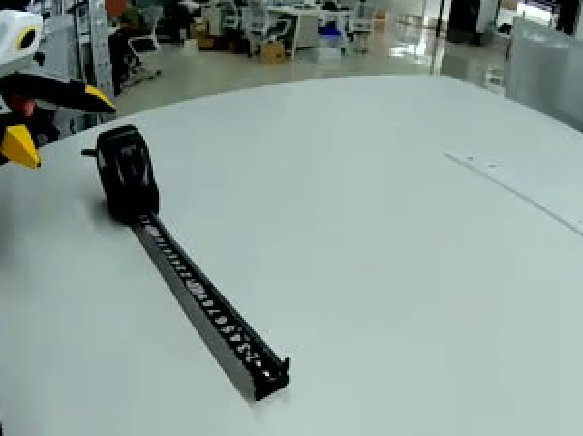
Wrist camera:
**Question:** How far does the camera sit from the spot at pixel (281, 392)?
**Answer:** Looks like 22.1 centimeters.

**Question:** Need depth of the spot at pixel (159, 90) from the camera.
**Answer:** Depth: 351.7 centimeters.

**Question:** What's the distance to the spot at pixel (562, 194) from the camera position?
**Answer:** I'd say 44.7 centimeters.

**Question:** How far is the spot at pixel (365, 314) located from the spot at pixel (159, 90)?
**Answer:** They're about 370.4 centimeters apart.

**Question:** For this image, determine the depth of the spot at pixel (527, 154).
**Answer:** 54.5 centimeters from the camera.

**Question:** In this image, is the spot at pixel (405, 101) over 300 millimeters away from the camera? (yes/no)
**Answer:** yes

